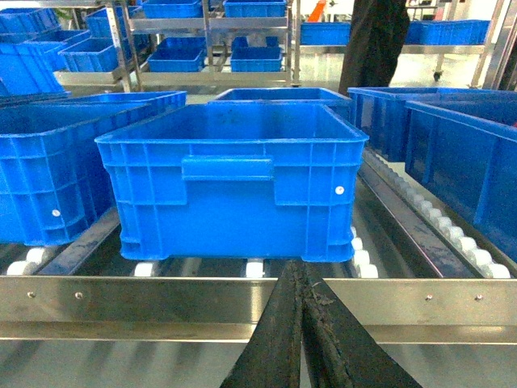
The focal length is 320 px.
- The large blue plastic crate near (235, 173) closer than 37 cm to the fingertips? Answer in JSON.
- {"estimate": true}
